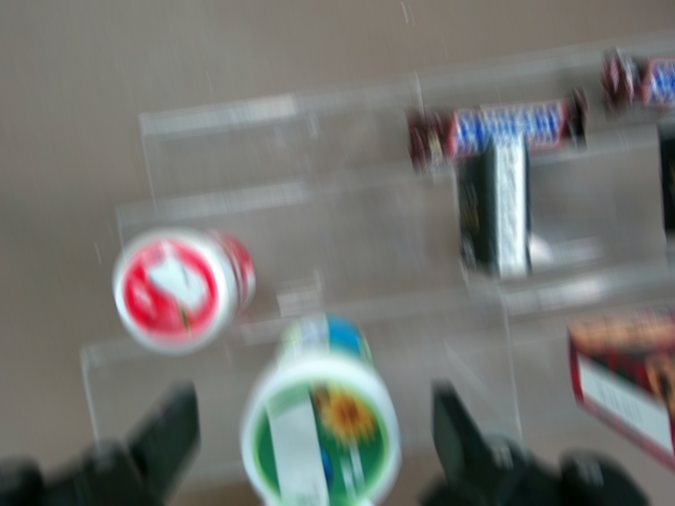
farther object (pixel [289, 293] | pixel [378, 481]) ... pixel [289, 293]
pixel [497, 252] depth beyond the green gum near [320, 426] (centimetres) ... 9.3
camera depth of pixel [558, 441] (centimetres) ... 37.9
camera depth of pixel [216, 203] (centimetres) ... 27.7
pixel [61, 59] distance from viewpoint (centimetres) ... 35.3
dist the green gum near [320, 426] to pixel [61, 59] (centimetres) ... 39.6
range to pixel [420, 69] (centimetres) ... 36.1
